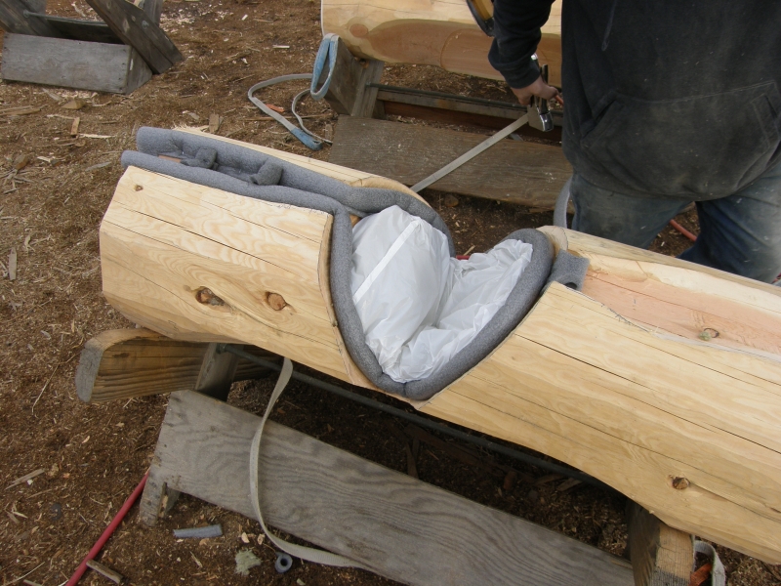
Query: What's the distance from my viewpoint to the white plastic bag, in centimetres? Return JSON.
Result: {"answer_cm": 112.0}
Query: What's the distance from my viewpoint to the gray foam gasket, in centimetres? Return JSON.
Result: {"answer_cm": 111.8}
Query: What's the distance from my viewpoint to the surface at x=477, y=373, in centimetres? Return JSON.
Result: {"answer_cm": 99.8}
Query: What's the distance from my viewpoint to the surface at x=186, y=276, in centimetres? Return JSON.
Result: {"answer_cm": 112.8}
